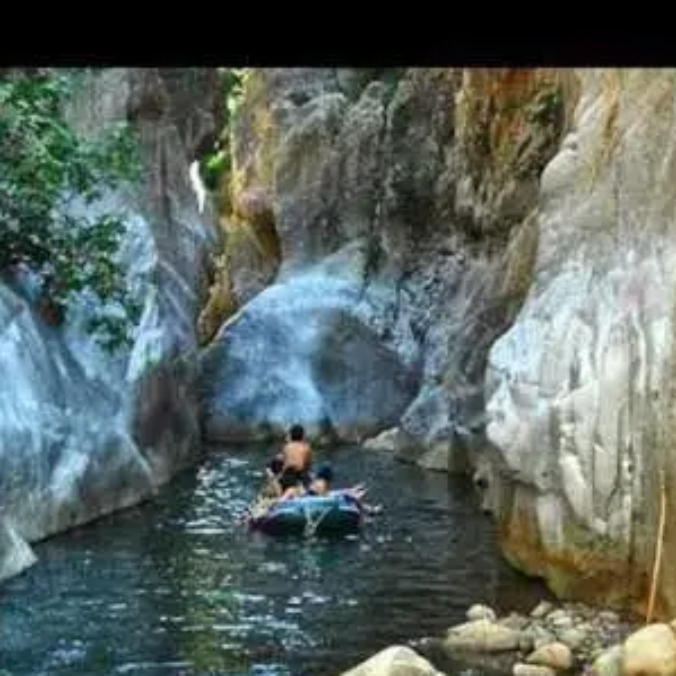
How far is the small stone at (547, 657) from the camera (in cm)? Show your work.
Edge pixels: (528, 654), (572, 666)
Actual size ≈ 35.0 cm
Size in the image = sqrt((572 - 528)^2 + (666 - 654)^2) = 46 px
Focal length ≈ 1360 px
Depth = focal length * actual size / size in the image = 1360 * 35.0 / 46 = 1034.8 cm
